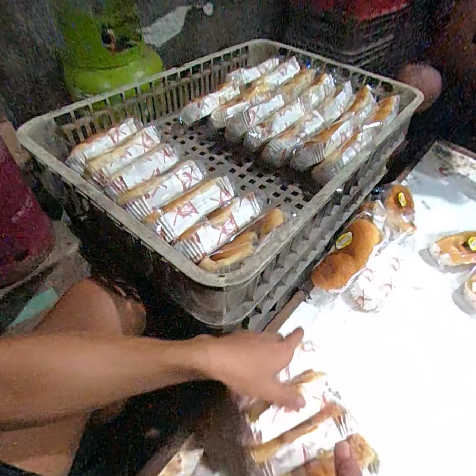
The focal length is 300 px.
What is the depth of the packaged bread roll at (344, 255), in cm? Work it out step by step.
Edge pixels: (373, 222), (321, 289)
Real span ≈ 14.8 cm
Span in the image = √((373 - 321)² + (289 - 222)²) = 85 px
Depth = focal length × real span / span in the image = 300 × 14.8 / 85 = 52.2 cm
